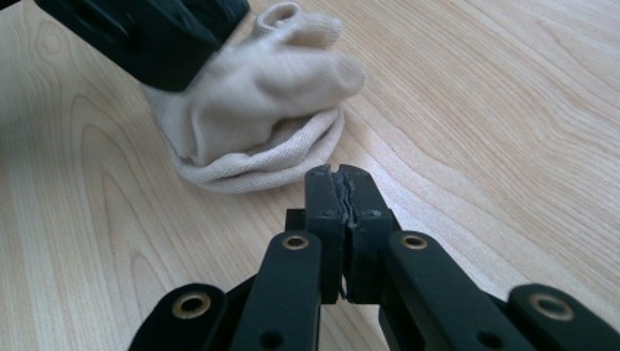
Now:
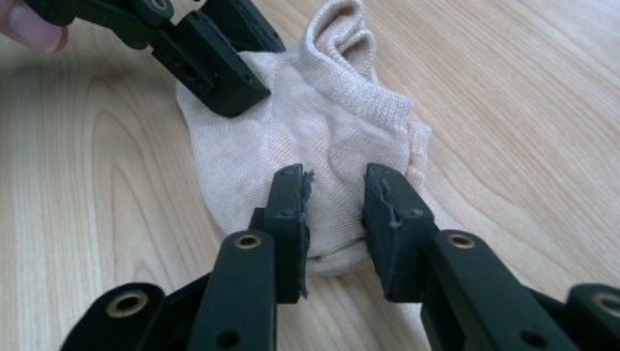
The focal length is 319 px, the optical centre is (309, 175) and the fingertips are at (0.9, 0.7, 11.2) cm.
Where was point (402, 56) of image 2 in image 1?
[352, 49]
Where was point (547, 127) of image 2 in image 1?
[476, 99]
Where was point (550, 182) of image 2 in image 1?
[479, 144]
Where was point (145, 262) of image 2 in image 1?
[139, 251]
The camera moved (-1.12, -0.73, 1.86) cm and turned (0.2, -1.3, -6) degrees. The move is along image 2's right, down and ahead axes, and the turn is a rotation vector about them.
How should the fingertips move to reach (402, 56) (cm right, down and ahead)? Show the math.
Same point in image 1: (352, 49)
Lens distortion: small
Corrected for the turn = (352, 49) rotated by (-0.2, 1.3, 6) degrees = (372, 55)
Disparity in x = 372 - 402 = -30 px
Pixels from centre = 372 - 309 = 63 px
Depth = (focal length * move right - pixels from centre * move ahead) / disparity = (319 * (-1.12) - 63 * 1.86) / (-30) = (-357.28 - 117.18) / (-30) = -474.46 / (-30) = 15.8 cm
Right of the camera = (x - centre x) * depth / focal length = (402 - 309) * 15.8 / 319 = 4.6 cm
Down from the camera = (y - centre y) * depth / focal length = (56 - 175) * 15.8 / 319 = -5.9 cm
From the fingertips = (right, down, depth) - fingertips = (4.6, -5.9, 15.8) - (0.9, 0.7, 11.2) = (3.7, -6.6, 4.6) cm
If I closed now, would that point be between the fingertips? no
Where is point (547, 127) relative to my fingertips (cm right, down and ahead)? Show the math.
Same point in image 1: (476, 99)
Lens distortion: small
Corrected for the turn = (476, 99) rotated by (-0.2, 1.3, 6) degrees = (492, 118)
Disparity in x = 492 - 547 = -55 px
Pixels from centre = 492 - 309 = 183 px
Depth = (focal length * move right - pixels from centre * move ahead) / disparity = (319 * (-1.12) - 183 * 1.86) / (-55) = (-357.28 - 340.38) / (-55) = -697.66 / (-55) = 12.7 cm
Right of the camera = (x - centre x) * depth / focal length = (547 - 309) * 12.7 / 319 = 9.5 cm
Down from the camera = (y - centre y) * depth / focal length = (127 - 175) * 12.7 / 319 = -1.9 cm
From the fingertips = (right, down, depth) - fingertips = (9.5, -1.9, 12.7) - (0.9, 0.7, 11.2) = (8.6, -2.6, 1.5) cm
If I closed now, would that point be between the fingertips? no
